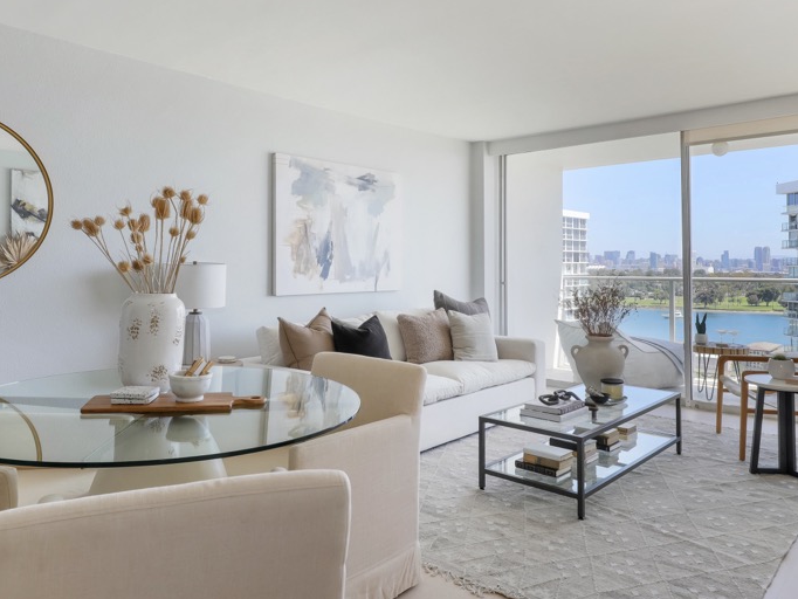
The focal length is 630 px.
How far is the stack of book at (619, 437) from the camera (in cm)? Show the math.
Edges: (596, 441), (637, 435)
Actual span ~ 22.2 cm
Span in the image = sqrt((637 - 596)**2 + (441 - 435)**2) = 41 px
Distance from the camera = focal length * actual span / span in the image = 630 * 22.2 / 41 = 341.1 cm
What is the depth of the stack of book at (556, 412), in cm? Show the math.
Edges: (519, 412), (585, 411)
Actual span ~ 32.8 cm
Span in the image = sqrt((585 - 519)**2 + (412 - 411)**2) = 66 px
Distance from the camera = focal length * actual span / span in the image = 630 * 32.8 / 66 = 313.1 cm
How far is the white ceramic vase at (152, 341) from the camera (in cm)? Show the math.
Edges: (161, 293), (161, 390)
Actual span ~ 31.2 cm
Span in the image = 390 - 293 = 97 px
Distance from the camera = focal length * actual span / span in the image = 630 * 31.2 / 97 = 202.6 cm
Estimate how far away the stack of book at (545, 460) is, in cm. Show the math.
Edges: (522, 453), (572, 465)
Actual span ~ 25.3 cm
Span in the image = sqrt((572 - 522)**2 + (465 - 453)**2) = 51 px
Distance from the camera = focal length * actual span / span in the image = 630 * 25.3 / 51 = 312.5 cm
